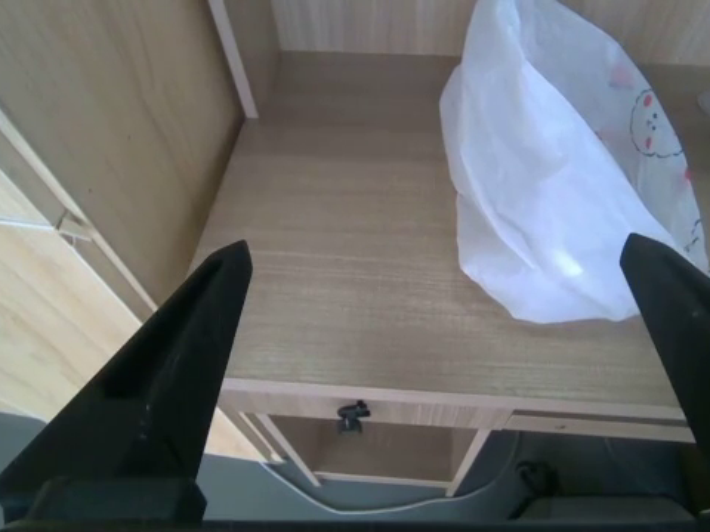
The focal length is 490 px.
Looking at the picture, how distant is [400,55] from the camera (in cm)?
63.9

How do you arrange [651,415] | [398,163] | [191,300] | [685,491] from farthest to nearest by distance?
[685,491]
[398,163]
[651,415]
[191,300]

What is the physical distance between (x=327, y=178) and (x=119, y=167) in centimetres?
19.9

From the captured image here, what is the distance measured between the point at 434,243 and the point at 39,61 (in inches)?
12.82

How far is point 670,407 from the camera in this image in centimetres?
36.0

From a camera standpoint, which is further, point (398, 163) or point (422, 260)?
point (398, 163)

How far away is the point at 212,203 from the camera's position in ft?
1.81

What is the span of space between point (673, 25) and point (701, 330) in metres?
0.65

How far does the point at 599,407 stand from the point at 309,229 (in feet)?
0.98

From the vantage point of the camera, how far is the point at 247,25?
529mm

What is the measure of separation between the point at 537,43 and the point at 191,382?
0.54m

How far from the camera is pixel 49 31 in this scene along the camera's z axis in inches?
12.61

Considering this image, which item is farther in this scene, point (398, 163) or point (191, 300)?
point (398, 163)

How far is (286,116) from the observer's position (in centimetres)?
58.1

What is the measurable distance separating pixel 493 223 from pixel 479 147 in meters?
0.07

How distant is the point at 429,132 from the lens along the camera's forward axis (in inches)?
21.81

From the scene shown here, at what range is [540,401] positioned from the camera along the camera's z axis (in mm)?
373

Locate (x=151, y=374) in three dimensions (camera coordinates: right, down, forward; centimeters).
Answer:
(-3.8, 2.0, 9.3)

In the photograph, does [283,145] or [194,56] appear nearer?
[194,56]

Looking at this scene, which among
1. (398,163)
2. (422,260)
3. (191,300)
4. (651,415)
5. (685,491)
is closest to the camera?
(191,300)

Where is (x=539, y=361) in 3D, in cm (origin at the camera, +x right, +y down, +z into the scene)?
(15.2, 7.9, 38.9)

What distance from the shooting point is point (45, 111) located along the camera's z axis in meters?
0.32

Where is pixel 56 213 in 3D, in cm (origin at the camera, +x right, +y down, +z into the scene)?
(-20.8, -3.7, 35.6)
